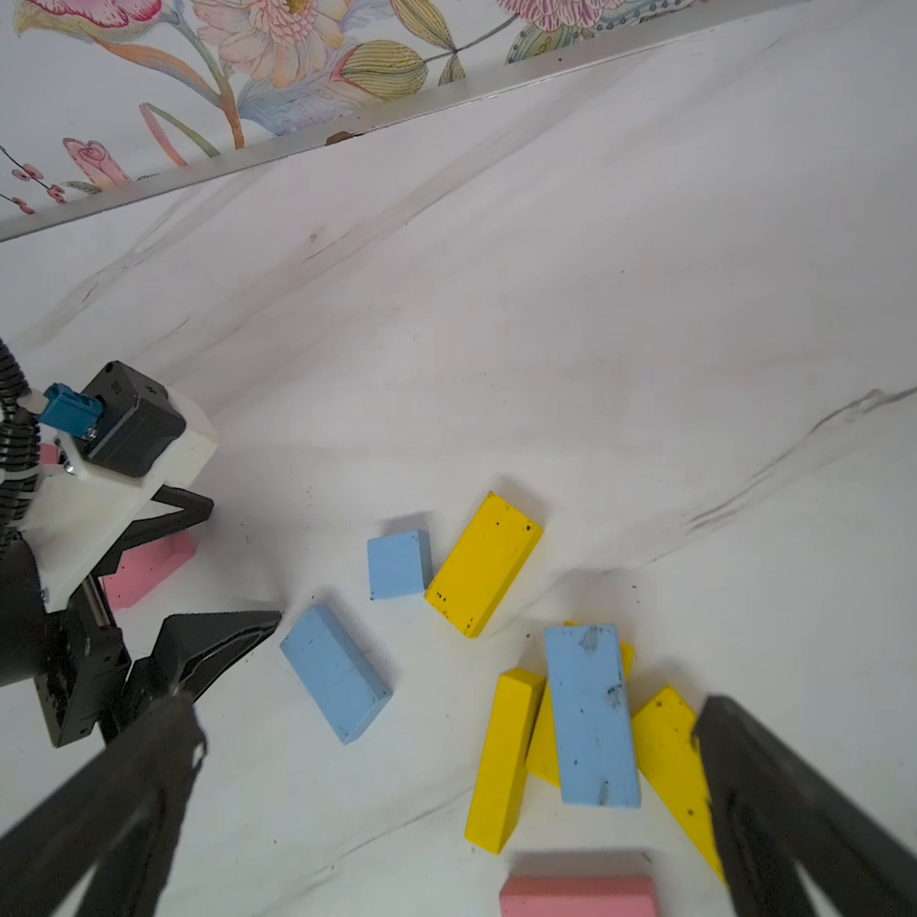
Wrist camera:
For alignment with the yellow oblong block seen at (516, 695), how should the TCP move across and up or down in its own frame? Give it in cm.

It's 3.0 cm right and 9.7 cm down in the gripper's frame.

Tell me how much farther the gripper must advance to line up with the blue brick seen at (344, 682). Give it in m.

Roughly 0.118 m ahead of the tips.

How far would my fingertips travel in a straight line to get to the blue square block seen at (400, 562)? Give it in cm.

Roughly 17.2 cm.

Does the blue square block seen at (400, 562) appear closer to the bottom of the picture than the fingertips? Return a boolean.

False.

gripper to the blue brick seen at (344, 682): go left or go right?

It's left for the blue brick seen at (344, 682).

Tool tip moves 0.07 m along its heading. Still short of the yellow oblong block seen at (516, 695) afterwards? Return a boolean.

True

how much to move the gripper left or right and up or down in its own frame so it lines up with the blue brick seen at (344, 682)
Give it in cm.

The in-plane displacement from the gripper axis to the blue brick seen at (344, 682) amounts to 5.0 cm left and 13.0 cm down.

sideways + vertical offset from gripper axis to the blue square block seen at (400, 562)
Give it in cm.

To line the gripper up with the blue square block seen at (400, 562) in its own frame, it should move 2.3 cm left and 8.3 cm down.

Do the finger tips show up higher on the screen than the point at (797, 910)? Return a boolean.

True.

